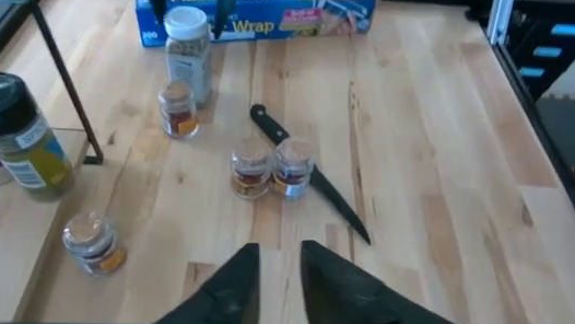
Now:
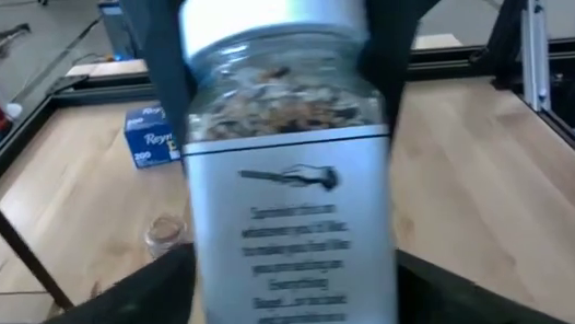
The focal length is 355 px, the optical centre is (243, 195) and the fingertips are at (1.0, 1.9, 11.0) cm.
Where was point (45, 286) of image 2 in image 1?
[83, 124]
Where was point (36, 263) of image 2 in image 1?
[78, 102]
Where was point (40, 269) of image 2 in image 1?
[81, 109]
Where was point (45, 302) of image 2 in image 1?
[79, 138]
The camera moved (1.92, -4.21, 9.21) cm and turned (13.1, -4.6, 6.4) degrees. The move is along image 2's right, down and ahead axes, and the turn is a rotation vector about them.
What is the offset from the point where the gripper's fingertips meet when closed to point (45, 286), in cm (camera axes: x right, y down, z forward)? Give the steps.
Match in image 1: (83, 124)
Lens distortion: small
Corrected for the turn = (83, 124) rotated by (-13.1, 4.6, -6.4) degrees = (116, 223)
Parallax in x = 116 − 45 = 71 px
Pixels from centre = 116 − 243 = -127 px
Depth = (focal length × move right − pixels from centre × move ahead) / parallax = (355 × 1.92 − (-127) × 9.21) / 71 = (681.6 − (-1169.67)) / 71 = 1851.27 / 71 = 26.1 cm
Right of the camera = (x − centre x) × depth / focal length = (45 − 243) × 26.1 / 355 = -14.6 cm
Down from the camera = (y − centre y) × depth / focal length = (286 − 195) × 26.1 / 355 = 6.7 cm
From the fingertips = (right, down, depth) − fingertips = (-14.6, 6.7, 26.1) − (1.0, 1.9, 11.0) = (-15.6, 4.8, 15.1) cm
Would the fingertips close on that exact spot? no
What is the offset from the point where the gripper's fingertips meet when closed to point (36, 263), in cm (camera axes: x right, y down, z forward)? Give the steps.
Match in image 1: (78, 102)
Lens distortion: small
Corrected for the turn = (78, 102) rotated by (-13.1, 4.6, -6.4) degrees = (111, 203)
Parallax in x = 111 − 36 = 75 px
Pixels from centre = 111 − 243 = -132 px
Depth = (focal length × move right − pixels from centre × move ahead) / parallax = (355 × 1.92 − (-132) × 9.21) / 75 = (681.6 − (-1215.72)) / 75 = 1897.32 / 75 = 25.3 cm
Right of the camera ≈ -14.9 cm
Down from the camera ≈ 4.9 cm
From the fingertips = (right, down, depth) − fingertips = (-14.9, 4.9, 25.3) − (1.0, 1.9, 11.0) = (-15.9, 3.0, 14.3) cm
Would the fingertips close on that exact spot? no
